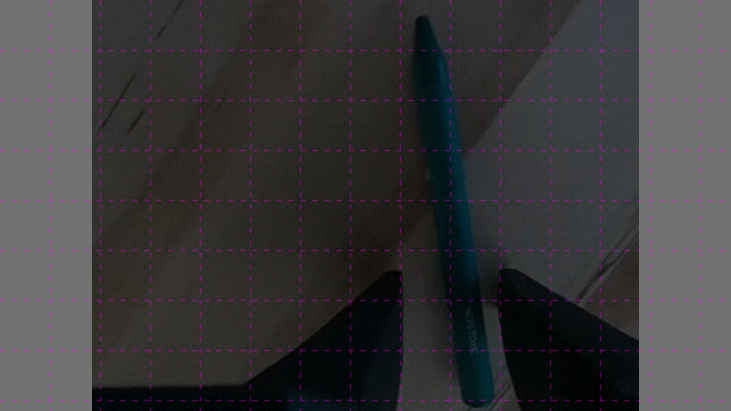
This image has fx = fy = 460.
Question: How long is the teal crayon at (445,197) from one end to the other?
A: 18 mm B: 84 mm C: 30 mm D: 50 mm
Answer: B

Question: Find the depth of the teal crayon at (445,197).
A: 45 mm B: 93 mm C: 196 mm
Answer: B

